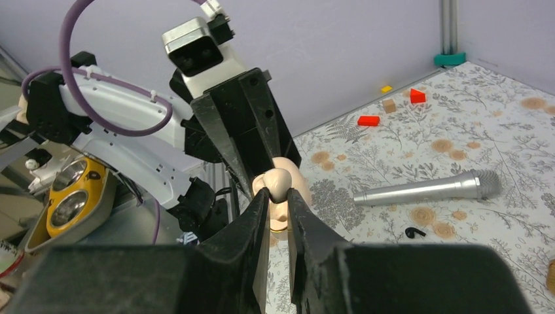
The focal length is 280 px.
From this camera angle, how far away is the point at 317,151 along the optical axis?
0.721m

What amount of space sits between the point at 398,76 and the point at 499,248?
0.592 meters

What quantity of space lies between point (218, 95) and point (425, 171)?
0.456m

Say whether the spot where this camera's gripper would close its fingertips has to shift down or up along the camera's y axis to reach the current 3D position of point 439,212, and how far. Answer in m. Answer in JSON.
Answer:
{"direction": "down", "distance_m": 0.071}

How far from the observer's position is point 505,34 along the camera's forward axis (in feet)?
2.077

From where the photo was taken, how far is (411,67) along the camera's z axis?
846 mm

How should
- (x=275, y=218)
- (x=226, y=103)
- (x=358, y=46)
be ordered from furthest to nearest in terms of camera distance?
(x=358, y=46)
(x=226, y=103)
(x=275, y=218)

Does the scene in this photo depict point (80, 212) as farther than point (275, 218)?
Yes

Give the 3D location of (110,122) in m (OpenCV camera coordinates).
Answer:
(-0.245, -0.055, 0.404)

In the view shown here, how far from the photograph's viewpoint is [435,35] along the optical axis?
2.630ft

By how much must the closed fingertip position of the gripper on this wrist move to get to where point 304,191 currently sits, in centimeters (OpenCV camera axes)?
(1.8, 0.3, 4.8)

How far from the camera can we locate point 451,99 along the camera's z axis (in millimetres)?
677

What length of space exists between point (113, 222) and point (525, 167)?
998mm

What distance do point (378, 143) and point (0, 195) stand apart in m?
3.273

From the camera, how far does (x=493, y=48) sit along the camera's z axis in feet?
2.233

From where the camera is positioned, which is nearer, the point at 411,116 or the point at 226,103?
the point at 226,103

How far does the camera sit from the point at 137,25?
2.109ft

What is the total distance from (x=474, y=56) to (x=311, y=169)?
54.2 cm

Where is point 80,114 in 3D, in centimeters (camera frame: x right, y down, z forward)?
(-29.4, -6.7, 41.3)

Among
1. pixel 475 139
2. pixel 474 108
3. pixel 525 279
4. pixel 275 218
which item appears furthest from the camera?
pixel 474 108

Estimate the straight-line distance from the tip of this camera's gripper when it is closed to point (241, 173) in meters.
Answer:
0.099

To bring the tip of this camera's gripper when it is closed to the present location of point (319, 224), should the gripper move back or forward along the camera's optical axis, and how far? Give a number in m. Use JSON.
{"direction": "back", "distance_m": 0.055}

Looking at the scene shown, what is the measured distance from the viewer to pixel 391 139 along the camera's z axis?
65.6cm

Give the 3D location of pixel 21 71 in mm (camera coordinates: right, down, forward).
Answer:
(-591, -202, 639)

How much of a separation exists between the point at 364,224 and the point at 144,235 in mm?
558

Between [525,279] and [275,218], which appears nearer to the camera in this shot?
[275,218]

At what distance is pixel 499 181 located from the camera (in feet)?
1.451
